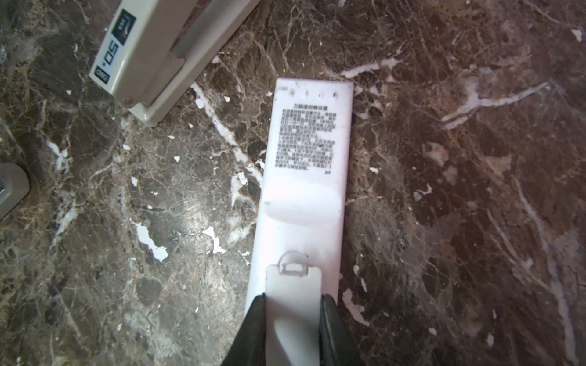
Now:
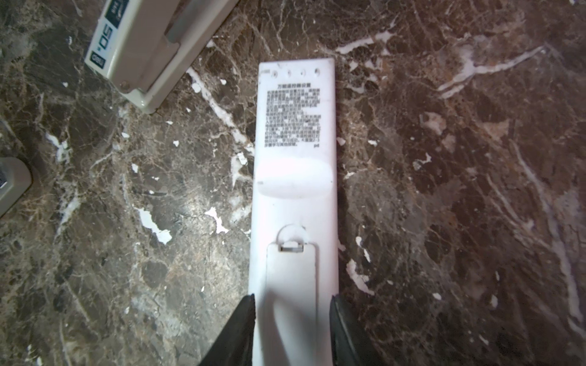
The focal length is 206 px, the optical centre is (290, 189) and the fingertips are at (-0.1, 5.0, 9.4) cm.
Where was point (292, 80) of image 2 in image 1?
[309, 101]
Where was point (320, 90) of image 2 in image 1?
[336, 115]
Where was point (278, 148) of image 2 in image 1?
[288, 170]
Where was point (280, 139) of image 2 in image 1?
[291, 161]
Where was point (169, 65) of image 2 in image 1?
[174, 80]
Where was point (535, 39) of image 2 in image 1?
[540, 75]
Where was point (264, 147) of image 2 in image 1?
[275, 167]
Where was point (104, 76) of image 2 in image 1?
[108, 91]
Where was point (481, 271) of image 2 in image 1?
[478, 308]
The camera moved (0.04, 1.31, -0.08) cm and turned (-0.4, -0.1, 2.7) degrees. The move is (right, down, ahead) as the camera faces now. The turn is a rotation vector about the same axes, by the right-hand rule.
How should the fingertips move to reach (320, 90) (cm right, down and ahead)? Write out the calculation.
Same point in image 1: (336, 115)
Lens distortion: small
Without the rotation = (336, 115) rotated by (0.4, 0.1, -2.7) degrees = (333, 111)
Parallax in y = 111 − 90 = 21 px
Pixels from centre = 111 − 189 = -78 px
Depth = (focal length × move down − pixels from centre × move ahead) ÷ parallax = (206 × 1.31 − (-78) × (-0.08)) ÷ 21 = (269.86 − 6.24) ÷ 21 = 263.62 ÷ 21 = 12.6 cm
Right of the camera ≈ 1.8 cm
Down from the camera ≈ -5.7 cm
Offset = (right, down, depth) − fingertips = (1.8, -5.7, 12.6) − (-0.1, 5.0, 9.4) = (1.9, -10.7, 3.2) cm
Between the fingers? no
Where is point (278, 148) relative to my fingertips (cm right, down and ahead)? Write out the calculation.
Same point in image 1: (288, 170)
Lens distortion: small
Without the rotation = (288, 170) rotated by (0.4, 0.1, -2.7) degrees = (287, 169)
Parallax in y = 169 − 148 = 21 px
Pixels from centre = 169 − 189 = -20 px
Depth = (focal length × move down − pixels from centre × move ahead) ÷ parallax = (206 × 1.31 − (-20) × (-0.08)) ÷ 21 = (269.86 − 1.6) ÷ 21 = 268.26 ÷ 21 = 12.8 cm
Right of the camera ≈ -0.8 cm
Down from the camera ≈ -2.4 cm
Offset = (right, down, depth) − fingertips = (-0.8, -2.4, 12.8) − (-0.1, 5.0, 9.4) = (-0.7, -7.4, 3.4) cm
Between the fingers? no
